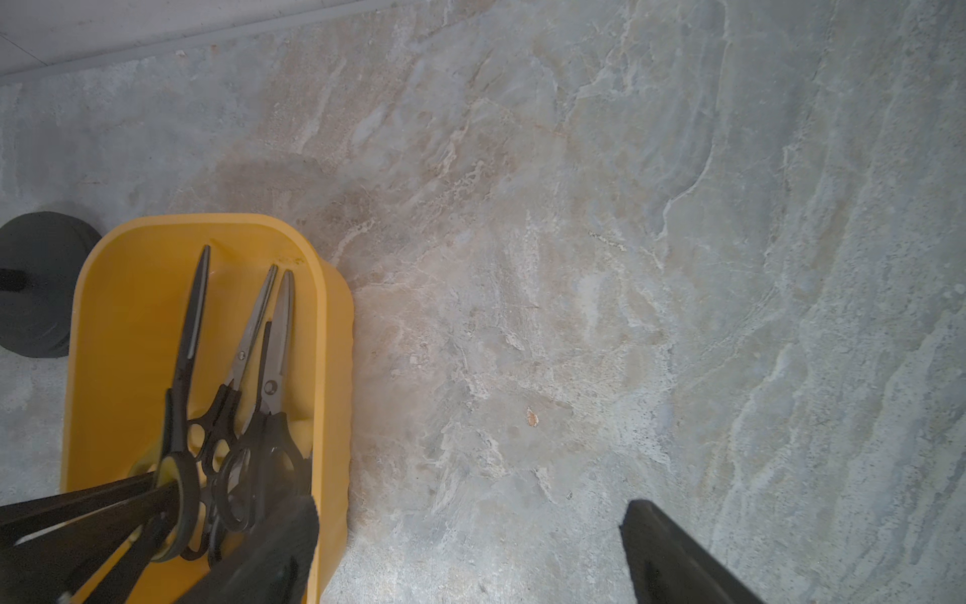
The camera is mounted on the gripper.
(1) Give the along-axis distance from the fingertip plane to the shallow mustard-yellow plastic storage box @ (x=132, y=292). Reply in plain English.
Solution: The approach depth from the fingertips to the shallow mustard-yellow plastic storage box @ (x=132, y=292) is about 15.4 centimetres.
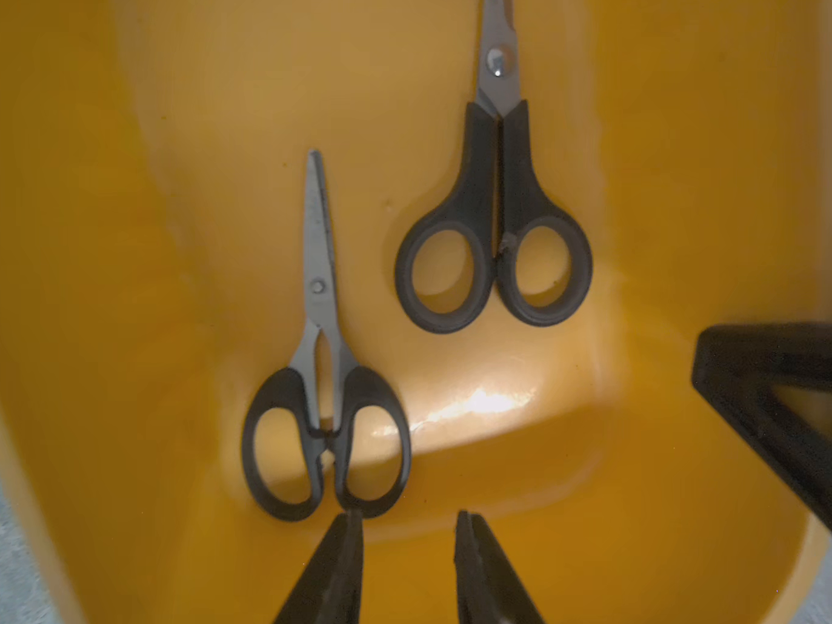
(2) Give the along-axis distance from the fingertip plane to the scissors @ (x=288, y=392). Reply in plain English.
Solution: The approach depth from the fingertips to the scissors @ (x=288, y=392) is about 5.2 centimetres.
